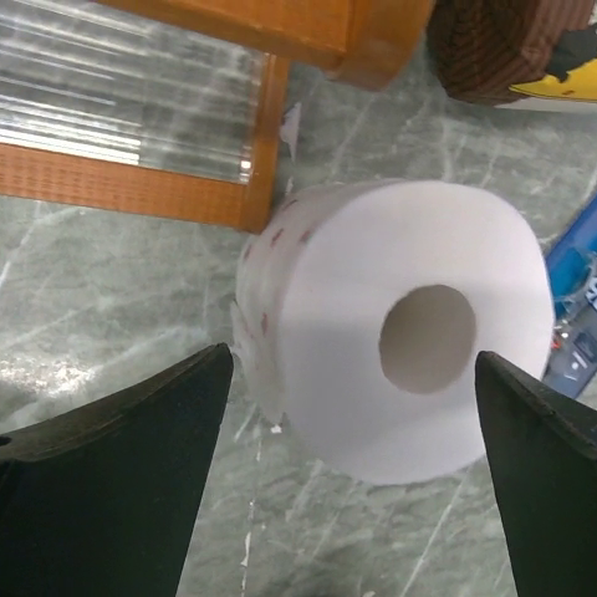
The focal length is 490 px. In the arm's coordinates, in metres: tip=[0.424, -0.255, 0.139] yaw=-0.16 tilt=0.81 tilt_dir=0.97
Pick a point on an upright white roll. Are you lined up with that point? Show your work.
Upright white roll: at (397, 323)
Spot straight below the gripper: (343, 354)
Gap right in the picture ~ 0.024 m
Gap up in the picture ~ 0.006 m
Picture right, in the arm's axes = (cos(yaw), sin(yaw)) = (cos(-0.16), sin(-0.16)) = (0.987, -0.159)
Picture up, in the arm's axes = (-sin(yaw), cos(yaw)) = (0.159, 0.987)
Move = gap right * picture right + gap up * picture up = 0.024 * (0.987, -0.159) + 0.006 * (0.159, 0.987) = (0.025, 0.002) m
New position = tip + move = (0.424, -0.255) + (0.025, 0.002) = (0.449, -0.253) m
Length of the move = sqrt(0.025**2 + 0.002**2) = 0.025 m
Lined up (within 0.02 m)? 0.025 >= 0.02, so no
